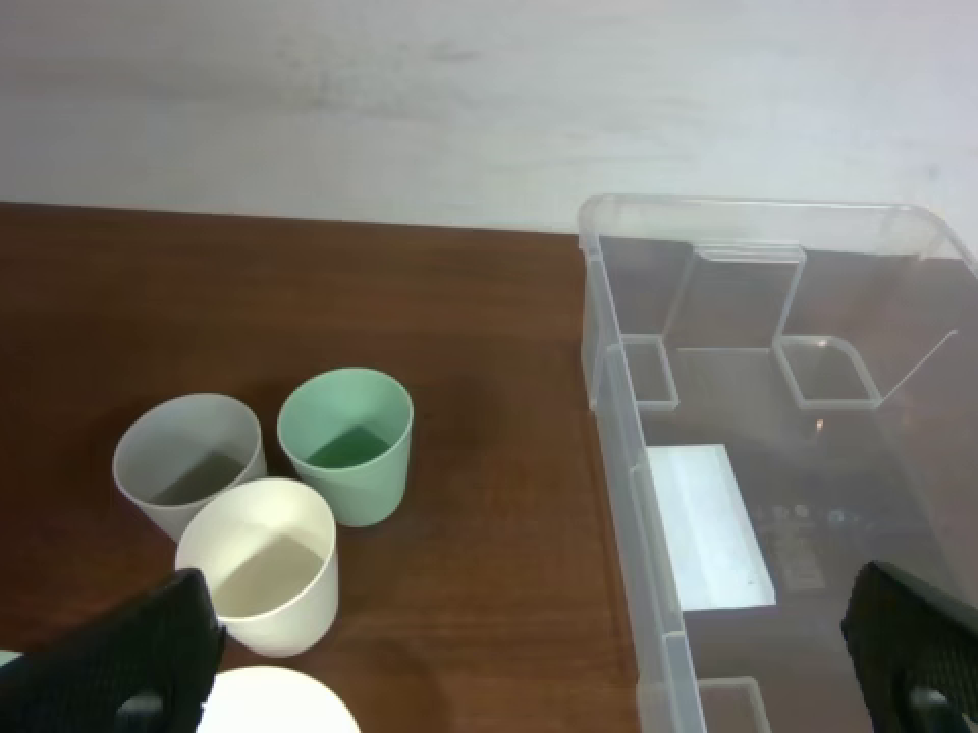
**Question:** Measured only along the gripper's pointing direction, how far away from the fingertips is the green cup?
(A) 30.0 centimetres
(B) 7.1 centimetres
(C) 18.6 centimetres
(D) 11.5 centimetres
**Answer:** A

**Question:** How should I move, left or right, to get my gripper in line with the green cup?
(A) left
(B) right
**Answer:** A

